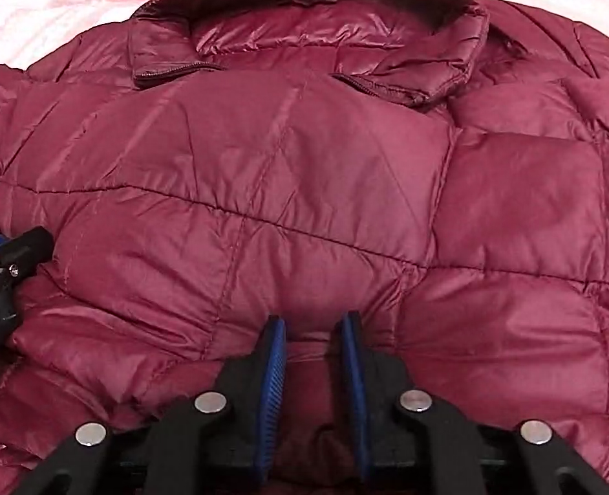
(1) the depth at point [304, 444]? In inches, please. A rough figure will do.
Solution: About 4 inches from the camera.
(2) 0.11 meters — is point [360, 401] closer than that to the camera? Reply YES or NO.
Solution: YES
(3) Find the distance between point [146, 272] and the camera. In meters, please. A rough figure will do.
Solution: Roughly 0.12 meters from the viewpoint.
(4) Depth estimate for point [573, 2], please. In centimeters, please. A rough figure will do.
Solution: Around 26 centimeters.
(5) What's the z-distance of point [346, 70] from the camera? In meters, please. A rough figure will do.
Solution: Around 0.21 meters.
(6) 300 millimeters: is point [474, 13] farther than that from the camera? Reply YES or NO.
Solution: NO
